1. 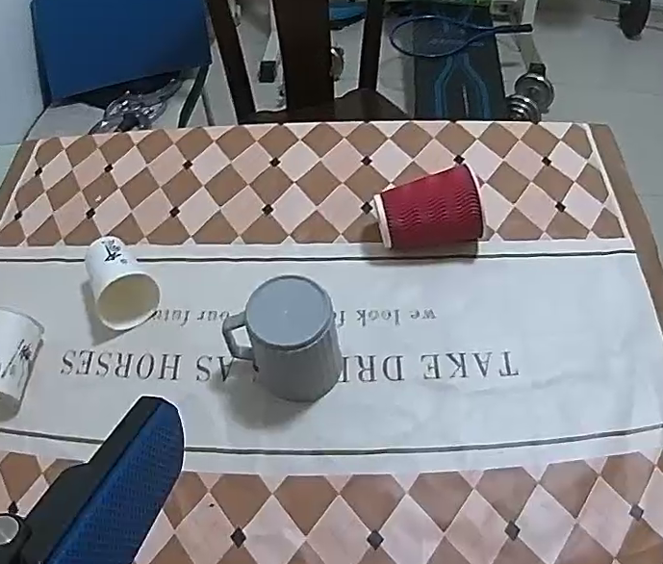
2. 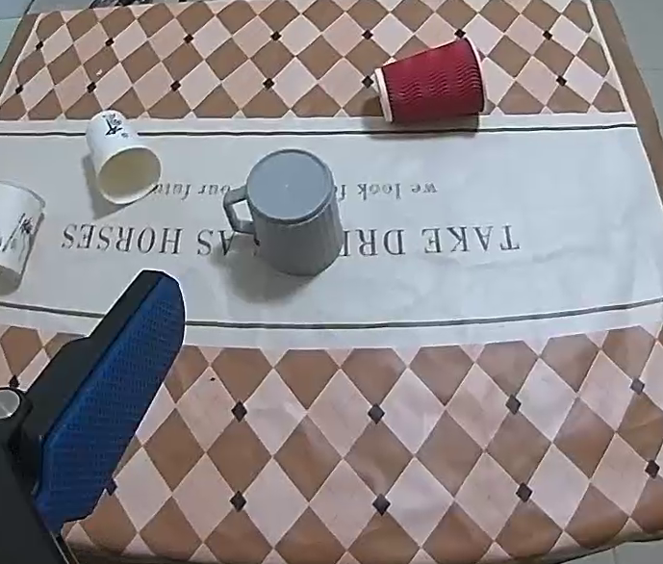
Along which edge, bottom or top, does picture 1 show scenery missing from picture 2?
Top

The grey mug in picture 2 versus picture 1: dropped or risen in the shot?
Risen

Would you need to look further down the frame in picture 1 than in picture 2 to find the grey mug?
Yes

